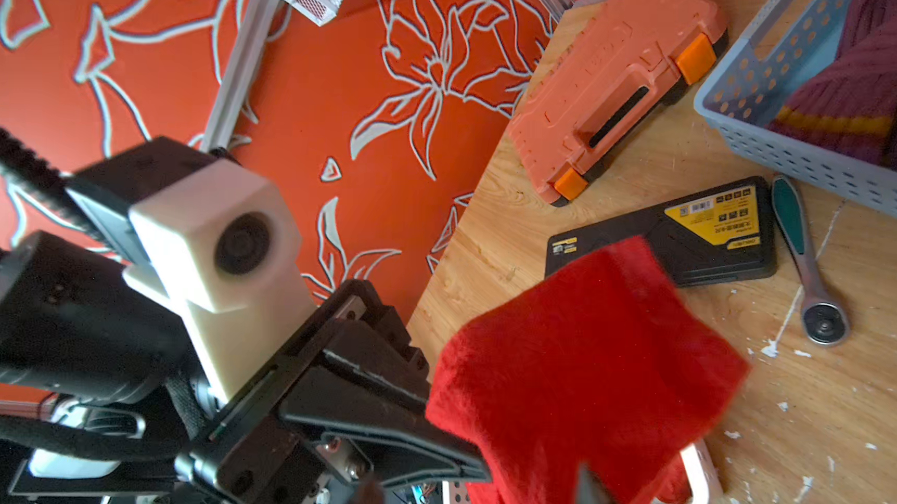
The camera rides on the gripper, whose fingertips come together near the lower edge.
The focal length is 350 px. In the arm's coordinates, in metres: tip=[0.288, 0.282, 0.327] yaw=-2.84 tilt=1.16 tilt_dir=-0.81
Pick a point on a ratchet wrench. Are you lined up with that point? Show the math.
Ratchet wrench: at (808, 270)
Going straight down, the gripper lands at: (527, 493)
Error right in the image ~ 0.088 m
Error up in the image ~ 0.157 m
Image right, in the arm's axes = (cos(yaw), sin(yaw)) = (cos(-2.84), sin(-2.84)) = (-0.955, -0.297)
Image up, in the arm's axes = (-sin(yaw), cos(yaw)) = (0.297, -0.955)
Move = error right * image right + error up * image up = 0.088 * (-0.955, -0.297) + 0.157 * (0.297, -0.955) = (-0.037, -0.176) m
Target = tip + move = (0.288, 0.282) + (-0.037, -0.176) = (0.251, 0.106) m
Distance to move = sqrt((-0.037)**2 + (-0.176)**2) = 0.180 m
Lined up (within 0.02 m)? 0.180 >= 0.02, so no
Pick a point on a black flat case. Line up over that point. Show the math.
Black flat case: at (695, 236)
Going straight down, the gripper lands at: (527, 493)
Error right in the image ~ 0.022 m
Error up in the image ~ 0.216 m
Image right, in the arm's axes = (cos(yaw), sin(yaw)) = (cos(-2.84), sin(-2.84)) = (-0.955, -0.297)
Image up, in the arm's axes = (-sin(yaw), cos(yaw)) = (0.297, -0.955)
Move = error right * image right + error up * image up = 0.022 * (-0.955, -0.297) + 0.216 * (0.297, -0.955) = (0.043, -0.213) m
Target = tip + move = (0.288, 0.282) + (0.043, -0.213) = (0.331, 0.069) m
Distance to move = sqrt(0.043**2 + (-0.213)**2) = 0.217 m
Already lined up (within 0.02 m)? 0.217 >= 0.02, so no
